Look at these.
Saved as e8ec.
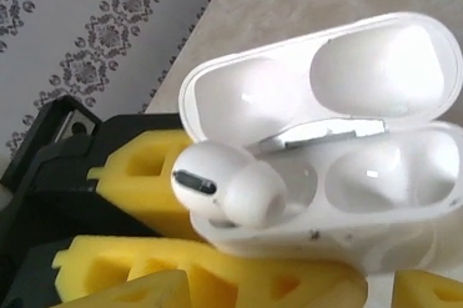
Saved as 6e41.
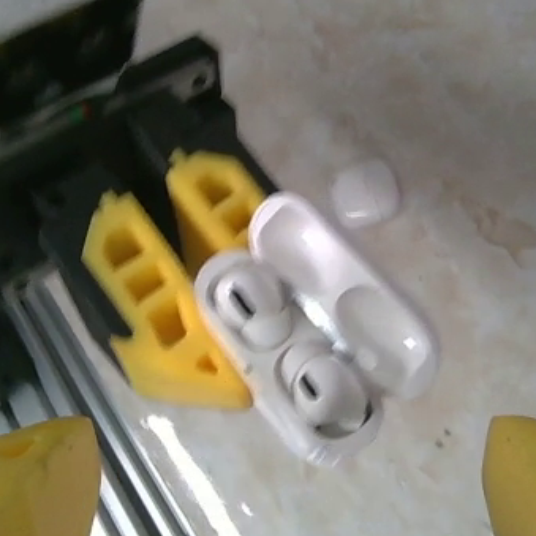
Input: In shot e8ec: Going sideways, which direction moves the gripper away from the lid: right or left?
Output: Left
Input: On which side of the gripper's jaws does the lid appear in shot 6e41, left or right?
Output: Right
